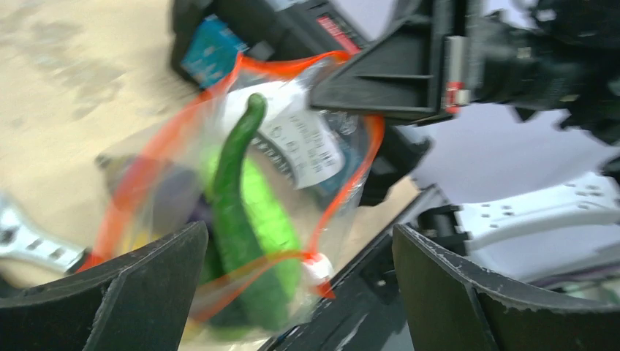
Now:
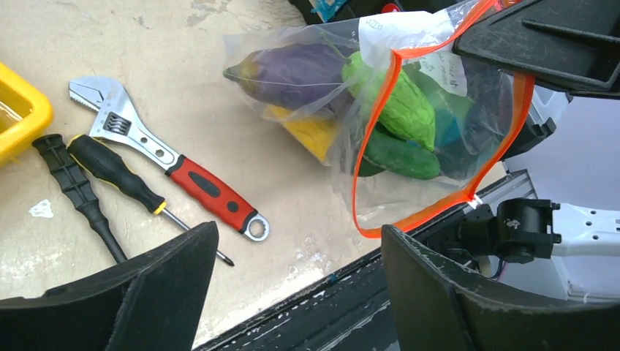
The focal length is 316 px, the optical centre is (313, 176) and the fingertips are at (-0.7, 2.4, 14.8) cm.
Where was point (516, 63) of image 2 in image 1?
[361, 107]
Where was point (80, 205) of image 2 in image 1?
out of view
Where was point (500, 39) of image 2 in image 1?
[343, 91]
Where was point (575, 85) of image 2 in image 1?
[410, 116]
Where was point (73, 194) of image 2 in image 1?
out of view
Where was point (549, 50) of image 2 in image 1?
[382, 93]
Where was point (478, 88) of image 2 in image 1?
[340, 132]
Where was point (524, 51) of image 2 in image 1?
[364, 97]
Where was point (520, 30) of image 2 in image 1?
[356, 81]
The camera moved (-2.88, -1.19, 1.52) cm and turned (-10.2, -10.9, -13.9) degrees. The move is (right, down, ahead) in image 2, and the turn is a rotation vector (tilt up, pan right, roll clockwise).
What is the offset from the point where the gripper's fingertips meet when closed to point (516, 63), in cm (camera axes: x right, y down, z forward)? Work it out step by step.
In image 1: (361, 107)
Lens distortion: small
With the camera's turn undone = (361, 107) rotated by (10.2, 10.9, 13.9) degrees = (454, 63)
Shift in x = 454 − 516 = -62 px
Pixels from centre = 454 − 313 = 141 px
Depth = (focal length × move right − pixels from centre × move ahead) / shift = (316 × (-2.88) − 141 × 1.52) / (-62) = (-910.08 − 214.32) / (-62) = -1124.4 / (-62) = 18.1 cm
Right of the camera = (x − centre x) × depth / focal length = (516 − 313) × 18.1 / 316 = 11.6 cm
Down from the camera = (y − centre y) × depth / focal length = (63 − 176) × 18.1 / 316 = -6.5 cm
From the fingertips = (right, down, depth) − fingertips = (11.6, -6.5, 18.1) − (-0.7, 2.4, 14.8) = (12.3, -8.9, 3.3) cm
Would closing now pinch that exact spot? no
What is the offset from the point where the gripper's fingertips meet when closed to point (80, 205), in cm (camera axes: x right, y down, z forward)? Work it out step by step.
In image 1: out of view, so can't triangulate
Estimated depth ≈ 29.0 cm
Right of the camera ≈ -21.7 cm
Down from the camera ≈ 2.7 cm
From the fingertips = (right, down, depth) − fingertips = (-21.7, 2.7, 29.0) − (-0.7, 2.4, 14.8) = (-21.0, 0.3, 14.2) cm
Would closing now pinch that exact spot? no
